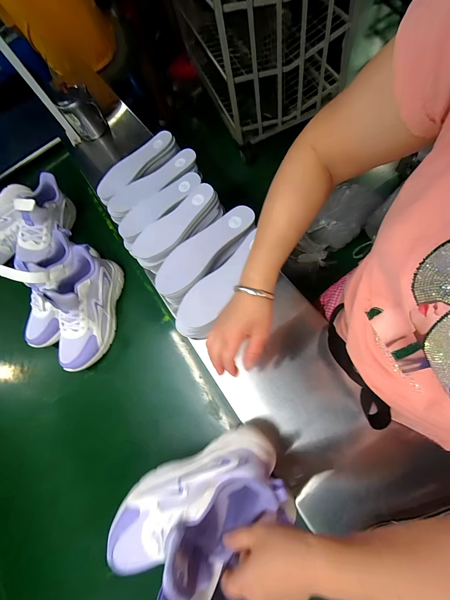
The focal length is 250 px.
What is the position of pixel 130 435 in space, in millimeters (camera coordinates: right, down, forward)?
(-169, 245, 442)

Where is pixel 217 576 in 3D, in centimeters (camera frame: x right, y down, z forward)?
(-0.8, 30.8, 26.1)

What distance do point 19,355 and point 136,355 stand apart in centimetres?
47.8

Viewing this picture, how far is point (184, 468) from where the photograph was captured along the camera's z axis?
345 millimetres

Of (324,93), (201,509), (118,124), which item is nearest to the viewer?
(201,509)

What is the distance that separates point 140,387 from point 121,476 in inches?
5.93

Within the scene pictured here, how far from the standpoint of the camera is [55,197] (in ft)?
2.201

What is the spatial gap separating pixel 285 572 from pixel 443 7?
0.446 metres

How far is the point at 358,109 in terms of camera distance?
0.229m

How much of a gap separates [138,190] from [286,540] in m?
0.664

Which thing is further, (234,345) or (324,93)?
(324,93)

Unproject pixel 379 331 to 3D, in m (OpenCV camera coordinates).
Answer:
(0.175, 0.036, 0.276)

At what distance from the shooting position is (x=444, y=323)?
19.4 centimetres

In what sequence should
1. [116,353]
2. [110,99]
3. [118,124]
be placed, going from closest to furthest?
[116,353] < [118,124] < [110,99]

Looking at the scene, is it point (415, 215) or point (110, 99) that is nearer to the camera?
point (415, 215)

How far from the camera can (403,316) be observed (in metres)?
0.253

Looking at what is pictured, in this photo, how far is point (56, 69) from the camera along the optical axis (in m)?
1.319

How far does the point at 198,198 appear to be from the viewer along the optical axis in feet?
1.761

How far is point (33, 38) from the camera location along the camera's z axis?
1.177 metres

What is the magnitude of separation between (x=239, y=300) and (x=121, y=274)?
42.0cm

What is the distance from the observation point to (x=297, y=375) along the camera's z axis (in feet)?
1.442

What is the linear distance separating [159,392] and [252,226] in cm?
37.9

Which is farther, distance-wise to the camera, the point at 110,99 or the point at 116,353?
the point at 110,99
